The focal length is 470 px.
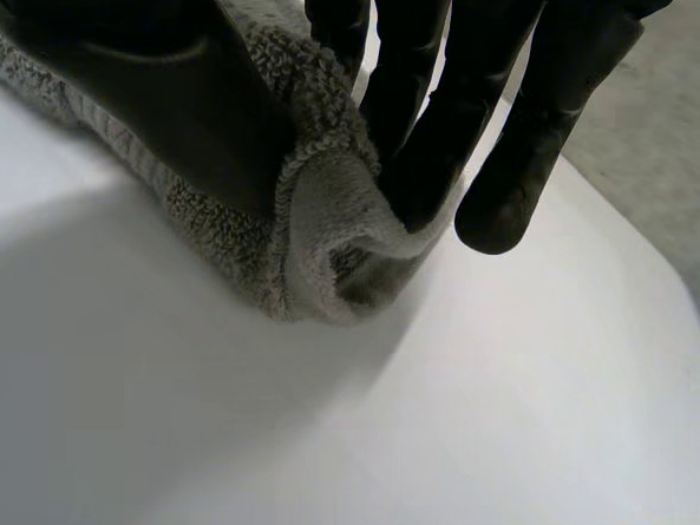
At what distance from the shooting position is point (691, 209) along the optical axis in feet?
1.761

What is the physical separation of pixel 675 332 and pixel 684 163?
0.687ft

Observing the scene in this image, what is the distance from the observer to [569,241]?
0.409m

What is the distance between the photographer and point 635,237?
546 millimetres

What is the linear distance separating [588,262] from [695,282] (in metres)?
0.273

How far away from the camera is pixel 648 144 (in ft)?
1.734

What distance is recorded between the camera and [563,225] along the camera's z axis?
16.76 inches

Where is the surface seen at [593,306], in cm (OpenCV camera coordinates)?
(18.3, 3.3, 35.1)

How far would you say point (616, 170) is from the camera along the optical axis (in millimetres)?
554

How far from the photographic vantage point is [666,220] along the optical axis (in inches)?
21.77

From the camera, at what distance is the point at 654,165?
21.05 inches

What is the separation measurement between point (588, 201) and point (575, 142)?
0.281 feet

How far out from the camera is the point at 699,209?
1.750 ft

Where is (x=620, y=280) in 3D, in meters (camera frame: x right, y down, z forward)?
(0.247, 0.016, 0.425)

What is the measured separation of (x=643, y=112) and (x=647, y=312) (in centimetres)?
24.3

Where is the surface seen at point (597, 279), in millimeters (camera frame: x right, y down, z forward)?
(208, 14, 390)

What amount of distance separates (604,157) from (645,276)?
16.0cm
